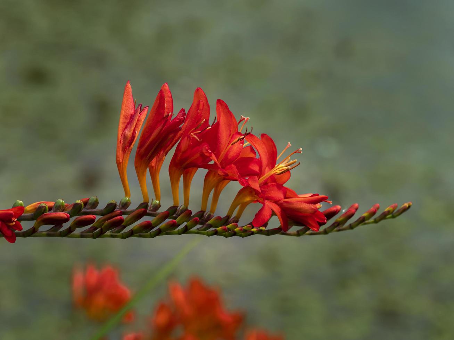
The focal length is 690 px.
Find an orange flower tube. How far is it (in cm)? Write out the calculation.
Location: (127, 133)
Edge pixels: (125, 196), (128, 81)
Apparent span = √((128 − 125)² + (196 − 81)²) = 115 px
Actual span ≈ 5.0 cm
Distance from the camera = focal length × actual span / apparent span = 690 × 5.0 / 115 = 30.0 cm
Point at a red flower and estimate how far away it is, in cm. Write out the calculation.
Location: (157, 138)
Edge pixels: (143, 201), (168, 86)
Apparent span = √((168 − 143)² + (201 − 86)²) = 118 px
Actual span ≈ 5.1 cm
Distance from the camera = focal length × actual span / apparent span = 690 × 5.1 / 118 = 29.8 cm
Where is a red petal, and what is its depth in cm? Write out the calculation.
Location: (224, 126)
Edge pixels: (218, 156), (224, 102)
Apparent span = √((224 − 218)² + (156 − 102)²) = 54 px
Actual span ≈ 2.4 cm
Distance from the camera = focal length × actual span / apparent span = 690 × 2.4 / 54 = 30.7 cm
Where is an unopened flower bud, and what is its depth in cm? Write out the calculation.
Location: (52, 219)
Edge pixels: (35, 222), (69, 216)
Apparent span = √((69 − 35)² + (222 − 216)²) = 35 px
Actual span ≈ 1.3 cm
Distance from the camera = focal length × actual span / apparent span = 690 × 1.3 / 35 = 25.6 cm
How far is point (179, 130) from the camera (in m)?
0.296
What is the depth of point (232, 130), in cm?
30.2
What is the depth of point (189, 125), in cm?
29.8
